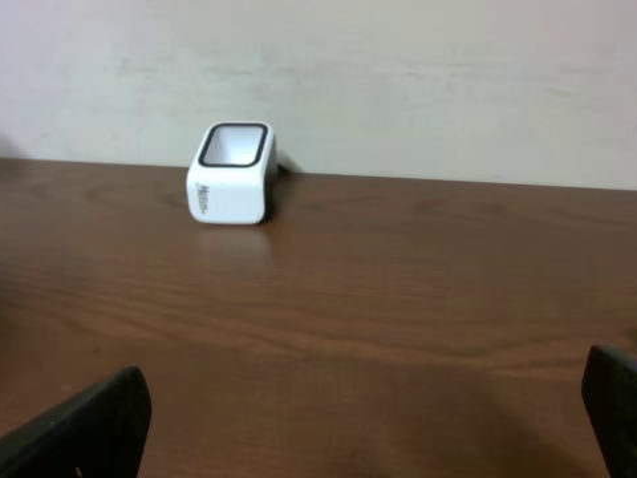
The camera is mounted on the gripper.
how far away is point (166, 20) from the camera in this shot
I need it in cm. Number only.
54.5
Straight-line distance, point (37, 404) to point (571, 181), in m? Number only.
0.626
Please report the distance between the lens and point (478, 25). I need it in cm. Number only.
48.5
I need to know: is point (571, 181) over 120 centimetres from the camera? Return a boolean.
false
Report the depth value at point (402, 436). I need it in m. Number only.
0.268
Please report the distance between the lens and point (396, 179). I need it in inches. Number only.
24.3
